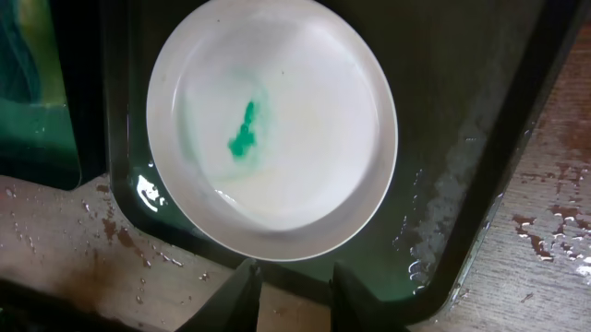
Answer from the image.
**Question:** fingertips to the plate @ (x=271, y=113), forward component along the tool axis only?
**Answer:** Along the gripper's pointing direction, the plate lies ahead of the fingertips by 5.8 inches.

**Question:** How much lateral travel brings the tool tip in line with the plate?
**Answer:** Relative to the jaws, the side-to-side position of the plate is 0.6 inches to the left.

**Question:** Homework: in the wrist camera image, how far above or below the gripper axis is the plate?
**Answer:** To bring the jaws onto the plate vertically in the wrist view, the gripper should travel 0.5 inches up.

